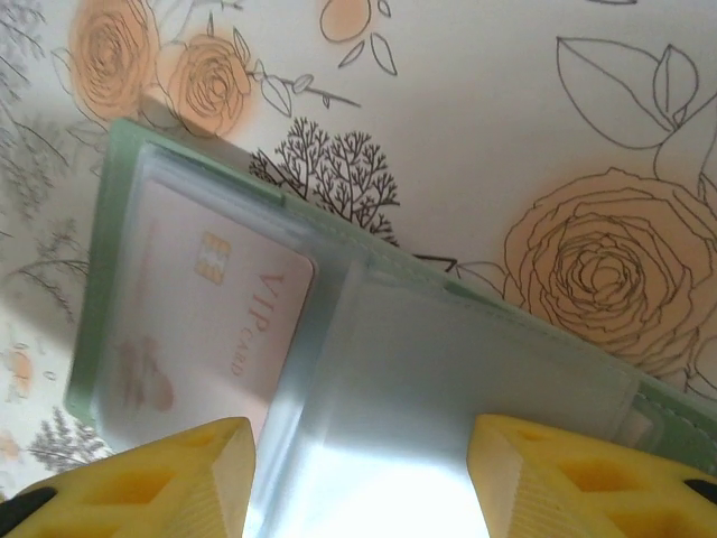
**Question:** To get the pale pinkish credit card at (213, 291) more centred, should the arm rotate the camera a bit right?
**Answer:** No

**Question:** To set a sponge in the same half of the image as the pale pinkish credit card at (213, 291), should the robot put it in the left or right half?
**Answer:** Left

